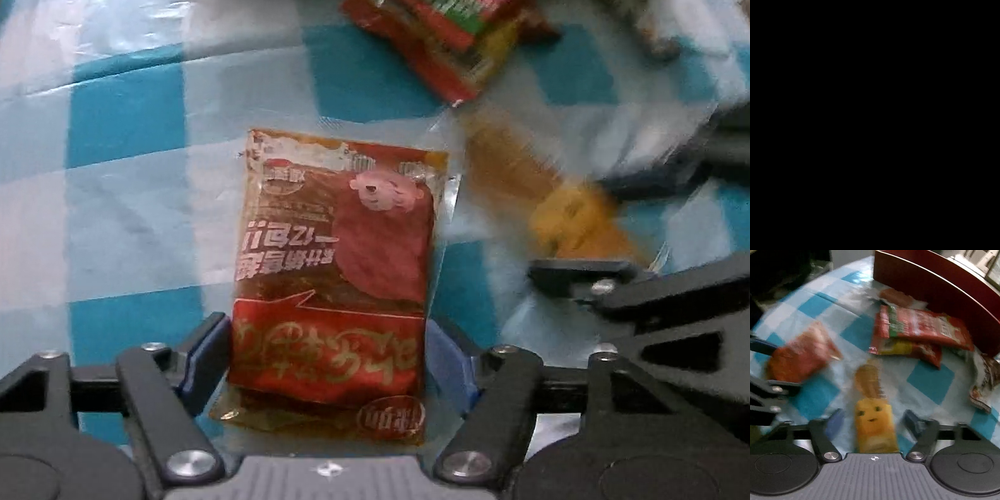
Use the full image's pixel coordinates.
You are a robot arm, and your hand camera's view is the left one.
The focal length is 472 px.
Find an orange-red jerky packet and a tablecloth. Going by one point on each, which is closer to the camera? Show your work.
Orange-red jerky packet: at (337, 281), depth ≈ 15.1 cm
Tablecloth: at (104, 128), depth ≈ 18.6 cm
Depths: 15.1 < 18.6
Answer: orange-red jerky packet
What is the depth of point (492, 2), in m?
0.19
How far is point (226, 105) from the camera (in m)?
0.19
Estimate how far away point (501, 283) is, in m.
0.18
